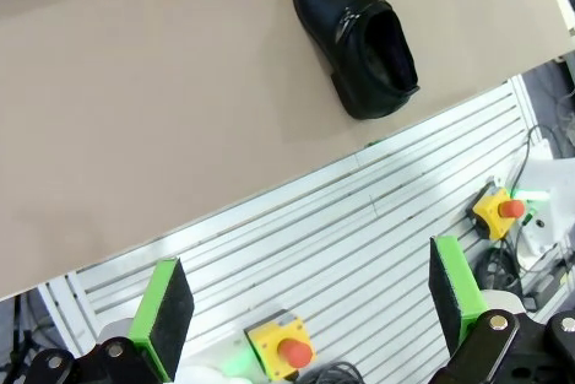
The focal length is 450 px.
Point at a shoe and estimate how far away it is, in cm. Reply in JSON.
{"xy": [351, 21], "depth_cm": 50.6}
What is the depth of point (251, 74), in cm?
52.7
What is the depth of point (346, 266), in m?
0.70
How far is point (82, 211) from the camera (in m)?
0.42
